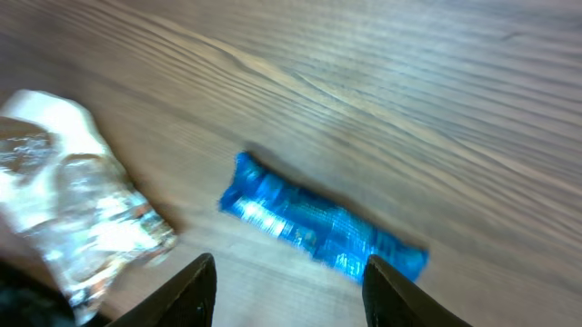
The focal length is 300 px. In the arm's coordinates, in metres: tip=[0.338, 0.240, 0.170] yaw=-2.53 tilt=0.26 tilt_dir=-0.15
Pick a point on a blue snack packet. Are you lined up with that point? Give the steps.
Blue snack packet: at (294, 214)
Spot straight below the gripper: (327, 152)
Offset right in the image: about -0.025 m
Offset up in the image: about -0.053 m
Image right, in the arm's axes = (cos(yaw), sin(yaw)) = (cos(-2.53), sin(-2.53)) = (-0.819, -0.574)
Image up, in the arm's axes = (-sin(yaw), cos(yaw)) = (0.574, -0.819)
Move = offset right * image right + offset up * image up = -0.025 * (-0.819, -0.574) + (-0.053) * (0.574, -0.819) = (-0.010, 0.058) m
New position = tip + move = (0.338, 0.240) + (-0.010, 0.058) = (0.328, 0.298) m
Distance to move = sqrt((-0.010)^2 + 0.058^2) = 0.059 m
Lined up (within 0.02 m)? 0.059 >= 0.02, so no
